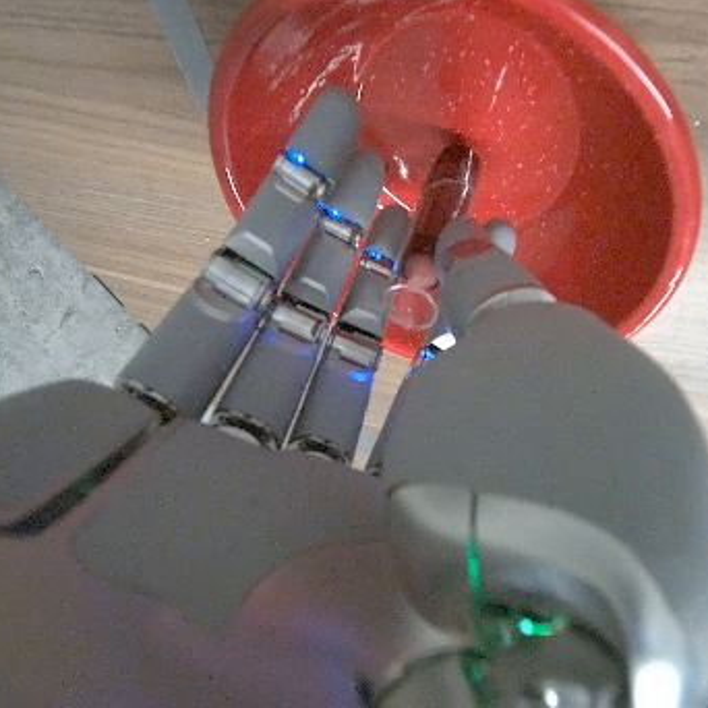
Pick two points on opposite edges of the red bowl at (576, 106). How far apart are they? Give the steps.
Actual span ≈ 13.2 cm
Edge pixels: (226, 44), (700, 187)
Span in the image = √((700 - 226)² + (187 - 44)²) = 495 px
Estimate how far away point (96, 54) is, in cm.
21.3
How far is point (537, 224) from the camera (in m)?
0.206
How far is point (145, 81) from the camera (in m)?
0.217
